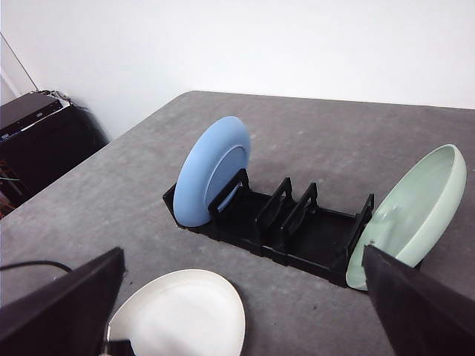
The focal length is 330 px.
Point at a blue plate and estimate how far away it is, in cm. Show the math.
Location: (218, 155)
Endpoints: (176, 219), (243, 123)
Size in pixels = √((243 − 176)² + (219 − 123)²) = 117 px
Physical size ≈ 18.7 cm
Distance = focal length × physical size ÷ size in pixels = 330 × 18.7 ÷ 117 = 52.7 cm
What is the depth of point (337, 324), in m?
0.42
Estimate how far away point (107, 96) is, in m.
1.54
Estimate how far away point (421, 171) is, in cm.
44.7
